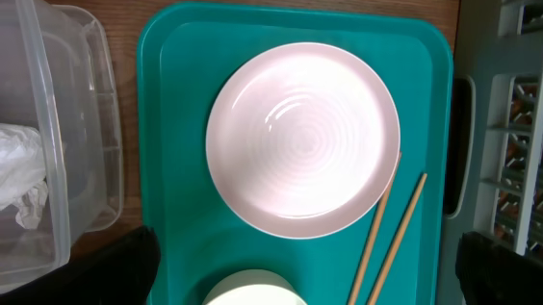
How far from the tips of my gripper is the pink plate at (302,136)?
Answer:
215 mm
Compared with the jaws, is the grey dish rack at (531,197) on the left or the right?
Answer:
Right
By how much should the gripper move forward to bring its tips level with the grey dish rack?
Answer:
140 mm
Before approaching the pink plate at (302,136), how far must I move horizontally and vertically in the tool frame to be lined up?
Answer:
6 mm left and 67 mm down
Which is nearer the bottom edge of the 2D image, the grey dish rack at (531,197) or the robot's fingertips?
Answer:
The robot's fingertips
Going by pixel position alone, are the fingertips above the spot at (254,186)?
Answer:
No
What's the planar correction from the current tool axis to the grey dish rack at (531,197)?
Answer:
188 mm right and 92 mm down
